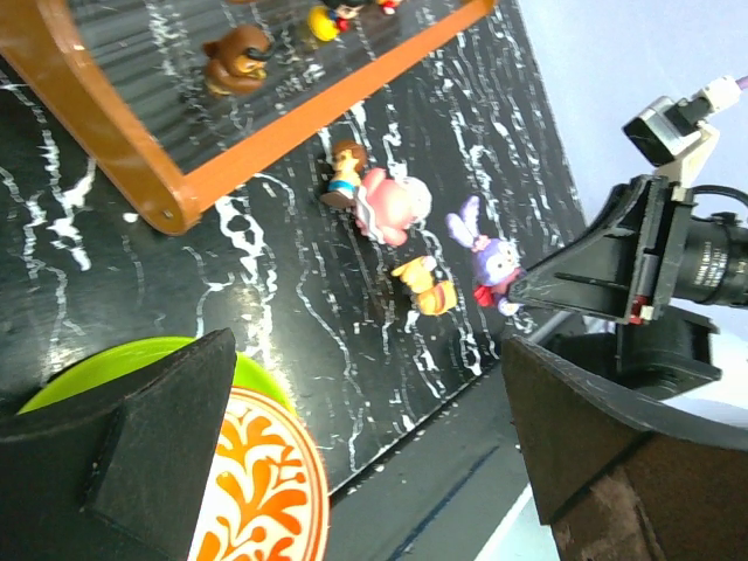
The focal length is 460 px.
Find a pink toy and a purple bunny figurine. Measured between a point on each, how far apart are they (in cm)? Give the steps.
Pink toy: pixel (390, 205), depth ≈ 33.5 cm
Purple bunny figurine: pixel (497, 269), depth ≈ 32.3 cm
Difference in the image plane ≈ 8.9 cm
Depth difference = 33.5 − 32.3 = 1.2 cm
Distance = √(difference in the image plane² + depth difference²) = √(8.9² + 1.2²) = 9.0 cm
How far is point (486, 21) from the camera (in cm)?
57.7
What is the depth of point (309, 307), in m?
0.306
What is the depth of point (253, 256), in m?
0.283
